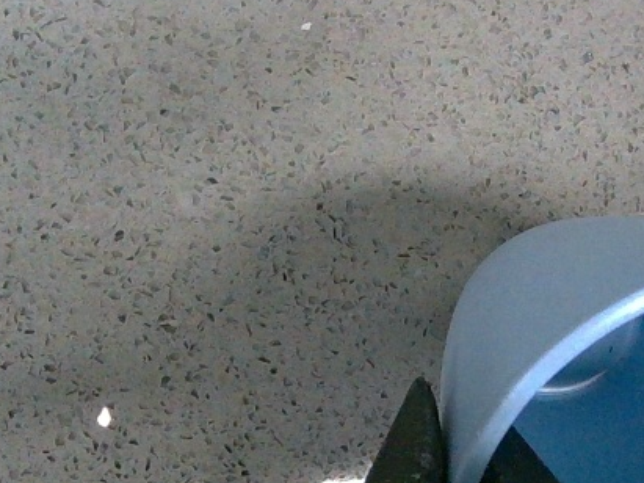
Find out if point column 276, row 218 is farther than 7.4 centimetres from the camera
Yes.
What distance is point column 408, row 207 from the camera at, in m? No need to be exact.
0.19 metres.
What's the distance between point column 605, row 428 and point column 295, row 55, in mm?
136 millimetres.
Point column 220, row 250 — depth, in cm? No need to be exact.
18 centimetres.
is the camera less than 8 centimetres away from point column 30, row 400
No.
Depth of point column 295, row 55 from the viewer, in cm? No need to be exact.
19 centimetres.
